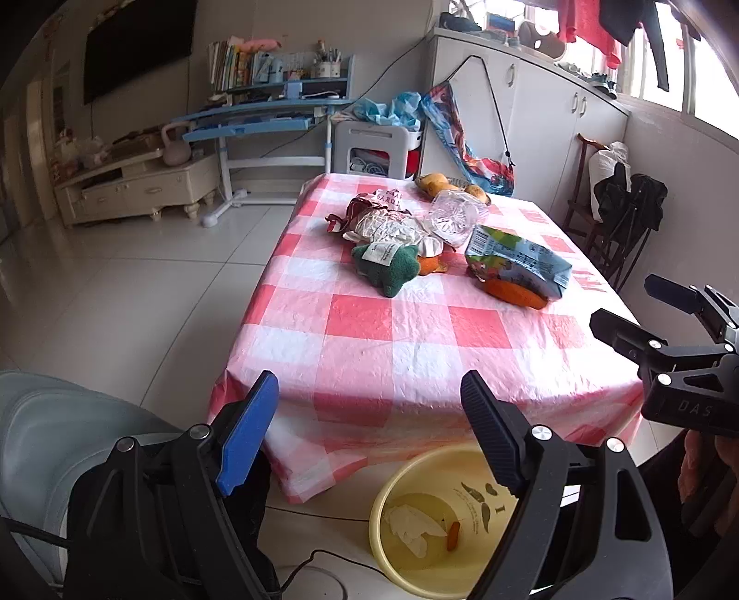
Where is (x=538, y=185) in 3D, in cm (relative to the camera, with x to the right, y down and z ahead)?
(91.3, -61.2, 123.6)

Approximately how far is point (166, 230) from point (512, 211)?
5.088 ft

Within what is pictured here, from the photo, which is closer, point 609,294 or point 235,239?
point 609,294

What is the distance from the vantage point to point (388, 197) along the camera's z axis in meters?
0.406

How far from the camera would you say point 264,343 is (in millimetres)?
219

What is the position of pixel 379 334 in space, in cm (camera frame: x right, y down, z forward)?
(1.0, 2.9, 23.8)

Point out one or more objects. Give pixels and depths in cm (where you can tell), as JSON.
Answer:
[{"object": "green plush toy", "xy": [386, 268], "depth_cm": 27.5}, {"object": "grey chair", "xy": [51, 425]}, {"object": "clear plastic bottle", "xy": [455, 217]}, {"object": "yellow bin", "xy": [393, 503], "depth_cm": 44.8}, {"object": "pink checked table", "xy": [370, 342], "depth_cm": 23.1}, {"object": "blue-green snack bag", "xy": [517, 263], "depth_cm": 27.5}]

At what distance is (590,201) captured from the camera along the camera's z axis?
1.159m

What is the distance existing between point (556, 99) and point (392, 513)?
1726mm

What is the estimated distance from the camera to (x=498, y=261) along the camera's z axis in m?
0.288

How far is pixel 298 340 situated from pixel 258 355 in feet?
0.115

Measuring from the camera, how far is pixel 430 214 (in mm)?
319

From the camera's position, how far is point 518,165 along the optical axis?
1.178 m

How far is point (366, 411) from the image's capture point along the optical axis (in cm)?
19.8

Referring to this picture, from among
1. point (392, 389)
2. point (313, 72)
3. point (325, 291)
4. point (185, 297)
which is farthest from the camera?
point (313, 72)

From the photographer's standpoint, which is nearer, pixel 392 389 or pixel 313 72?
pixel 392 389

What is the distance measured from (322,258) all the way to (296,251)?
0.112 ft

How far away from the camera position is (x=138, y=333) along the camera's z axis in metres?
0.710
